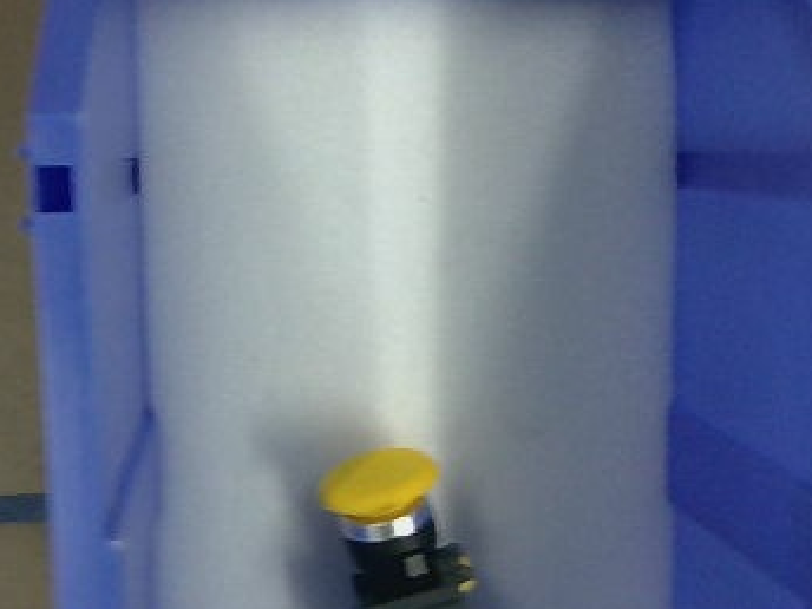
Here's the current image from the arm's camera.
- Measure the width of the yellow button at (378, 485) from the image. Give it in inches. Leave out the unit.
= 1.4
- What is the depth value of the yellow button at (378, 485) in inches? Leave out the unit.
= 13.3
